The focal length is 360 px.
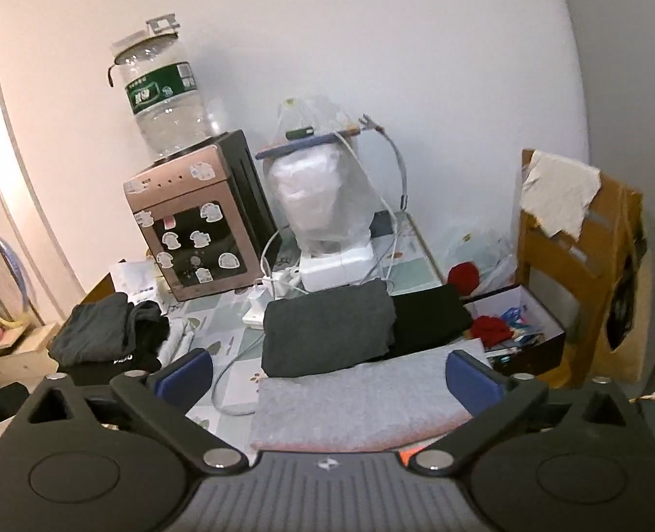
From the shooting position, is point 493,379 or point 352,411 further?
point 352,411

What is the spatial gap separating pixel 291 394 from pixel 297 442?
77 millimetres

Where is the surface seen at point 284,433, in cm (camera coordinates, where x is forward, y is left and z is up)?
(41.4, 5.4, -20.9)

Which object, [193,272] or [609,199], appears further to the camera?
[193,272]

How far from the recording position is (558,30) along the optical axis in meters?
0.722

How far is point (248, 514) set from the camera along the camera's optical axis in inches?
1.69

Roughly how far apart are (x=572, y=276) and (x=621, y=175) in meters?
0.367

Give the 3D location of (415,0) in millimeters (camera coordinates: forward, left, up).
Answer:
(734, -228, 694)

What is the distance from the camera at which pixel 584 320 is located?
70.5 cm

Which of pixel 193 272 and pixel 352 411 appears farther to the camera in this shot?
pixel 193 272

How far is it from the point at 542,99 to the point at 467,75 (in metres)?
0.250

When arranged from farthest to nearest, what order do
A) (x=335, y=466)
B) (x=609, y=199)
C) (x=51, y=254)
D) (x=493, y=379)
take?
(x=51, y=254)
(x=609, y=199)
(x=493, y=379)
(x=335, y=466)

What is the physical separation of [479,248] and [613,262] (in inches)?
17.18

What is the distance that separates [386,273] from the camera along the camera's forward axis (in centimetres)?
68.8

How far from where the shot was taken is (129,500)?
4.1 centimetres

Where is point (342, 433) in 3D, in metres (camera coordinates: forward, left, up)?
(0.395, -0.018, -0.198)

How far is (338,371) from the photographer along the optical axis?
47.6 centimetres

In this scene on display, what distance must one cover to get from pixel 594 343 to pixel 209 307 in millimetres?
911

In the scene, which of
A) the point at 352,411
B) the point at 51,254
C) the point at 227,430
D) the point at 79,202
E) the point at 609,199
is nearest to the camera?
the point at 352,411

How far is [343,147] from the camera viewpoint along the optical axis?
0.619 metres

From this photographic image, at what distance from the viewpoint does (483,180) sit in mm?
966

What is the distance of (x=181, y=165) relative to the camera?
0.725m

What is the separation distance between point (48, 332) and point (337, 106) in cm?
274.2
